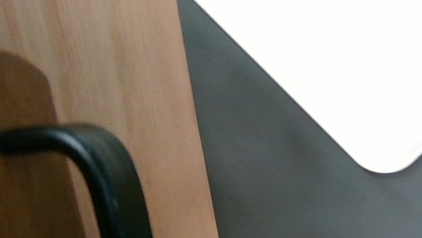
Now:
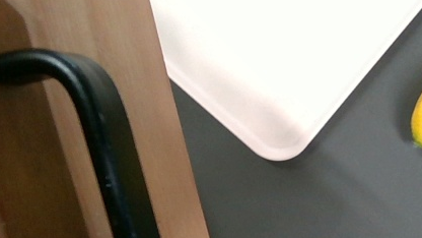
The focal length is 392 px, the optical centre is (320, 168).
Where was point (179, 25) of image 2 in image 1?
[287, 24]
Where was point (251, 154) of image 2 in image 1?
[351, 162]
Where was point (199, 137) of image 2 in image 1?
[296, 142]
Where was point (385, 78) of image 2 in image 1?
out of view
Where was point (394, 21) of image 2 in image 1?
out of view
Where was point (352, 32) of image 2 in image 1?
out of view
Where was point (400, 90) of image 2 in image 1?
out of view
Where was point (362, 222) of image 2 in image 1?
out of view
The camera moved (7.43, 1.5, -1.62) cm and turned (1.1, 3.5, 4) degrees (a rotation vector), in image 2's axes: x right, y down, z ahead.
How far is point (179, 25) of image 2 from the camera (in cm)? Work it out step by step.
In image 1: (287, 24)
Lens distortion: small
Without the rotation = (287, 24) rotated by (-1.1, -3.5, -4) degrees = (253, 35)
Disparity in x = 253 − 179 = 74 px
Pixels from centre = 253 − 320 = -67 px
Depth = (focal length × move right − pixels from centre × move ahead) / disparity = (392 × 7.43 − (-67) × (-1.62)) / 74 = (2912.56 − 108.54) / 74 = 2804.02 / 74 = 37.9 cm
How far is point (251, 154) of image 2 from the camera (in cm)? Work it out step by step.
In image 1: (351, 162)
Lens distortion: small
Without the rotation = (351, 162) rotated by (-1.1, -3.5, -4) degrees = (327, 168)
Disparity in x = 327 − 251 = 76 px
Pixels from centre = 327 − 320 = 7 px
Depth = (focal length × move right − pixels from centre × move ahead) / disparity = (392 × 7.43 − 7 × (-1.62)) / 76 = (2912.56 − (-11.34)) / 76 = 2923.9 / 76 = 38.5 cm
